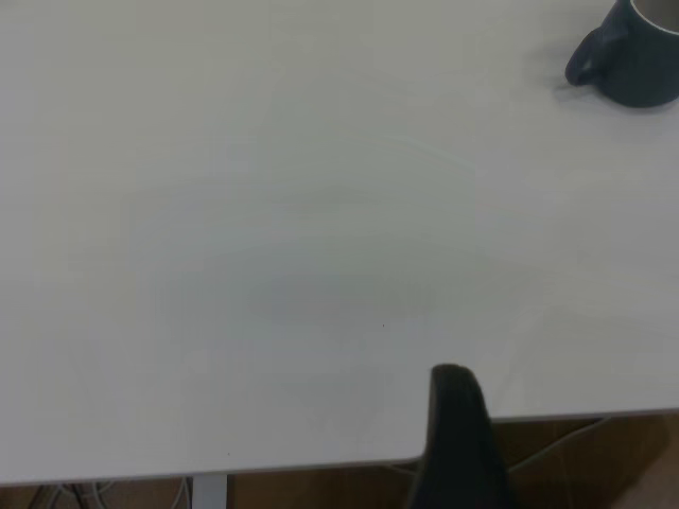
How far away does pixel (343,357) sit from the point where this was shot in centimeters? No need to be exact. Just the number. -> 48
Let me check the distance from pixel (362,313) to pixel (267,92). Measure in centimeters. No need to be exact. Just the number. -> 22
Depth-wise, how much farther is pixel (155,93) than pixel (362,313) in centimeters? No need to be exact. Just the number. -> 8
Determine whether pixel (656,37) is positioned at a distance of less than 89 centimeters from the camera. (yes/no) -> Yes
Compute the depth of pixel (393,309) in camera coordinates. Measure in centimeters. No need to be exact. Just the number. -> 49
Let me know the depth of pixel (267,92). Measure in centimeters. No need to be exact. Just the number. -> 58
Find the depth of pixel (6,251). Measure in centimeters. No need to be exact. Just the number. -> 51
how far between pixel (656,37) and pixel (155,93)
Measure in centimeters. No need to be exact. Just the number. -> 41
